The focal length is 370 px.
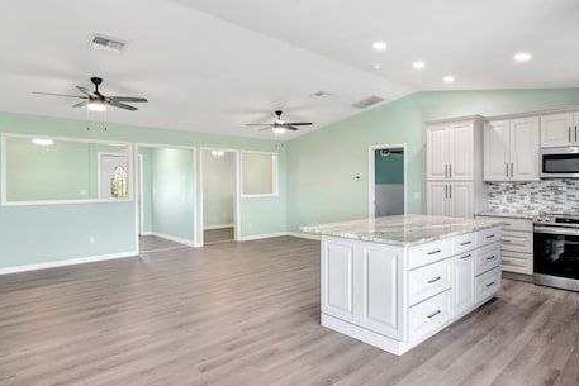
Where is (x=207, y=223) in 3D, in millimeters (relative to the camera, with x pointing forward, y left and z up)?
(10818, 2309, -851)

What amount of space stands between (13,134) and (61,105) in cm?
87

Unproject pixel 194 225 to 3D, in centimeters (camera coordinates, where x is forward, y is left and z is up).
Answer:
(805, 198, -68)

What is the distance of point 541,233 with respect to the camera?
176 inches

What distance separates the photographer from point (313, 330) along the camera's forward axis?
3374 millimetres

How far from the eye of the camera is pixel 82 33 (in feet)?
12.4

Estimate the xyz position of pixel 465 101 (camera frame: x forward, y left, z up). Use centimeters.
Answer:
(594, -300, 155)

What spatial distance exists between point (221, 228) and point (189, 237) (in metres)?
2.68

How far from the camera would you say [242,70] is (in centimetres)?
504

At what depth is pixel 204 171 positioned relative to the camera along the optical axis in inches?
416

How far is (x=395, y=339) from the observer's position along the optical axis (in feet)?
9.41

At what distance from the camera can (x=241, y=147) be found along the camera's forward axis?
865 cm

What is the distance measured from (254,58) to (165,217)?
5.80 meters

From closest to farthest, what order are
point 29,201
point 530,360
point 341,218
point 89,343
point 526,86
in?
point 530,360, point 89,343, point 526,86, point 29,201, point 341,218

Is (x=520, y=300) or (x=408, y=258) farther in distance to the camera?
(x=520, y=300)

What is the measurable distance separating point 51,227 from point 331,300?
5.14 meters

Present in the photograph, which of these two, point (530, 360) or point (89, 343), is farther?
point (89, 343)

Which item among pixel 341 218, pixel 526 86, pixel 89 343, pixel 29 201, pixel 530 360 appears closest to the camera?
pixel 530 360

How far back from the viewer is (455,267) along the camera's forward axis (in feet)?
10.9

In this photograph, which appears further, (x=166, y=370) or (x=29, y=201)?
(x=29, y=201)

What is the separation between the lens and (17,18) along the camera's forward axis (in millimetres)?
3470

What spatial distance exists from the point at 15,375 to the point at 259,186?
22.9 feet

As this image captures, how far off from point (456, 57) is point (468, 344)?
3095 millimetres
